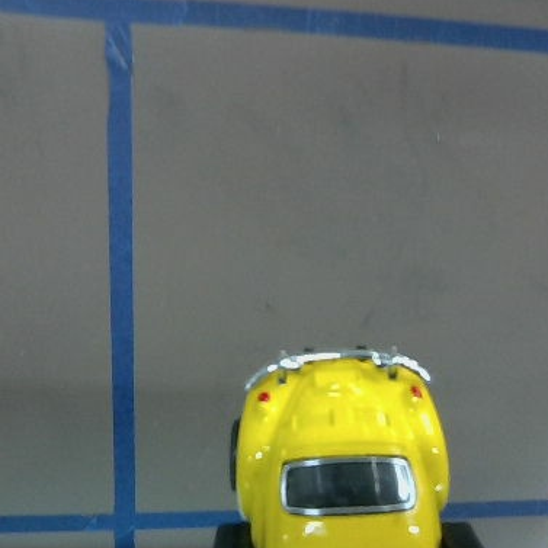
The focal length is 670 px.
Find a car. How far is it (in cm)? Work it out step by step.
Pixel: (340, 457)
Endpoints: (240, 508), (442, 508)
Apparent span = 442 - 240 = 202 px
Physical span ≈ 4.3 cm
Distance = focal length * physical span / apparent span = 670 * 4.3 / 202 = 14.3 cm
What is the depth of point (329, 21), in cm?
28.1
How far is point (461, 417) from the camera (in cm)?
34.6
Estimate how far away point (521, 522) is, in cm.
37.0
